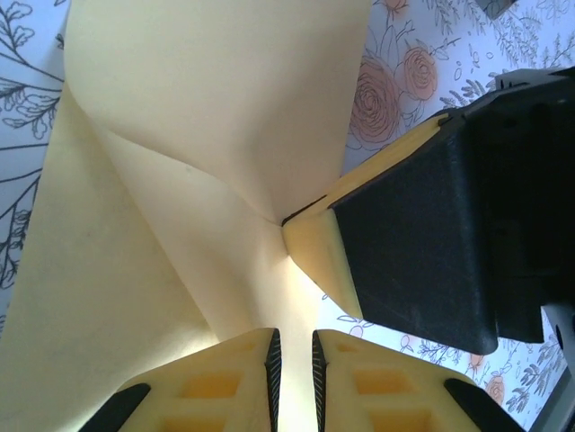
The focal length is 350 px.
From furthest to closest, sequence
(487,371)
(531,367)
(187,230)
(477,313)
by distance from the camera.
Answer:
1. (531,367)
2. (487,371)
3. (187,230)
4. (477,313)

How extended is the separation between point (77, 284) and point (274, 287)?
62 millimetres

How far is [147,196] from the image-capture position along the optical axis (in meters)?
0.104

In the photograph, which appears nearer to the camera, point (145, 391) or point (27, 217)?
point (145, 391)

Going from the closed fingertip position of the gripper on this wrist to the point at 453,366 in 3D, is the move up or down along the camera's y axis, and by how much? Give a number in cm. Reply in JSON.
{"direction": "down", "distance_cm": 5.0}

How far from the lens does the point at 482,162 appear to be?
79 mm

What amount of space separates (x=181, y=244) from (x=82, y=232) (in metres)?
0.027

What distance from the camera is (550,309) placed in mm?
91

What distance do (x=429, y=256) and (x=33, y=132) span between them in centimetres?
10.4

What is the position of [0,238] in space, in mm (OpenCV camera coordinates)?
(-71, 5, 85)

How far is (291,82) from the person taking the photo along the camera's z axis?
13.2 cm

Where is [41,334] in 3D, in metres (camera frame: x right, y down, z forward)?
(-0.064, 0.030, 0.089)

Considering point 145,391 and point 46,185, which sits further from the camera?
point 46,185

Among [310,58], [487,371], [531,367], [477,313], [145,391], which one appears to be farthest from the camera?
[531,367]

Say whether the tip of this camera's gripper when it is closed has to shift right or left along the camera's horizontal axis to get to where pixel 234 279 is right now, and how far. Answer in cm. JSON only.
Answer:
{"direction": "left", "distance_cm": 2.1}

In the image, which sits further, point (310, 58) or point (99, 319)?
point (310, 58)

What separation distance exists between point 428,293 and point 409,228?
19 millimetres

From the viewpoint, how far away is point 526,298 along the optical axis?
0.281 ft

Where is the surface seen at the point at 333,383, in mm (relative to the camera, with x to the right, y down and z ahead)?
(8, 30, 63)

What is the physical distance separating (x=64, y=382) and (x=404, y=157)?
10.5 centimetres

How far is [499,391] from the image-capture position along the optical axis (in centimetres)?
22.6

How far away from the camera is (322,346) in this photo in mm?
78

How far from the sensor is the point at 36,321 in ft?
0.291

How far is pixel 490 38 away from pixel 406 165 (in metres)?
0.192

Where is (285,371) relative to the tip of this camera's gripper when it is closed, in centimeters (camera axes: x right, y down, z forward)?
(-0.4, 2.3, 3.7)

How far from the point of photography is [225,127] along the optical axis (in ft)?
0.384

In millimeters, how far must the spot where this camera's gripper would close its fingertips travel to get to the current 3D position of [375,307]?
24
